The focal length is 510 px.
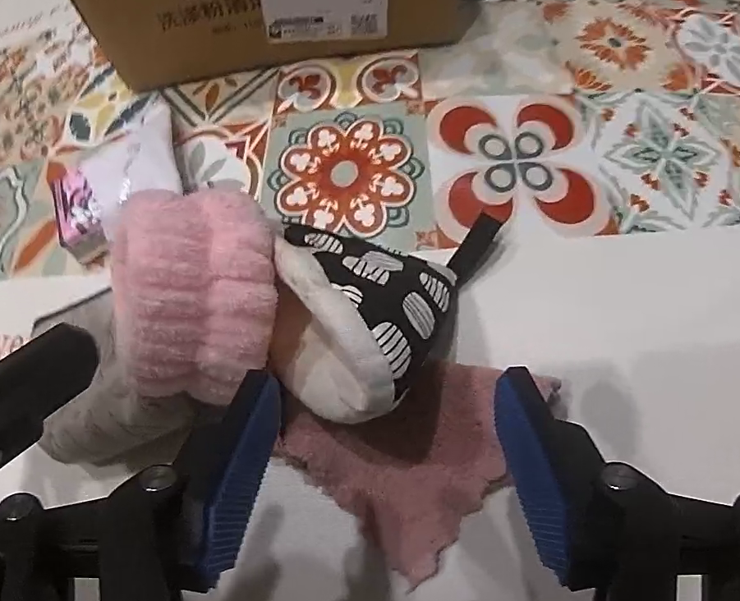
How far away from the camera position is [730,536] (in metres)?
0.06

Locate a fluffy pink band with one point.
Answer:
(188, 288)

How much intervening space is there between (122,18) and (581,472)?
0.33 meters

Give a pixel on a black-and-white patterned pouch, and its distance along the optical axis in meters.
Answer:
(378, 297), 0.164 meters

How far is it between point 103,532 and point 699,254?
0.870ft

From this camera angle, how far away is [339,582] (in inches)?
7.42

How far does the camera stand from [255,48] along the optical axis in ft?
0.94

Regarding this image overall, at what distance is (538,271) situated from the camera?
0.750 ft

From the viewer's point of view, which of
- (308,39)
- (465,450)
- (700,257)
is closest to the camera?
(465,450)

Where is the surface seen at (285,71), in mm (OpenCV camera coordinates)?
(-56, -148, 303)

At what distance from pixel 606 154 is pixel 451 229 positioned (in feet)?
0.33

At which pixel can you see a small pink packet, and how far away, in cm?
[77, 215], 24.5 cm

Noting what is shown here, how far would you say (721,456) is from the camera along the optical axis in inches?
7.15

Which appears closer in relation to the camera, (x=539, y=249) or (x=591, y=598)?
(x=591, y=598)

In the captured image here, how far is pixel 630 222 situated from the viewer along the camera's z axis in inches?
9.08

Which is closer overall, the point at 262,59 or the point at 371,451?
the point at 371,451

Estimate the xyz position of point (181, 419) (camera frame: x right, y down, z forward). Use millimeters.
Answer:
(-81, 53, 205)

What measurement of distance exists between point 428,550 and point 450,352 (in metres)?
0.09

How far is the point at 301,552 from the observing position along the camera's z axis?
195 mm

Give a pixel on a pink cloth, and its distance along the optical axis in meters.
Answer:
[426,477], 0.194 meters

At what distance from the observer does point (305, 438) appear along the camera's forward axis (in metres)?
0.19
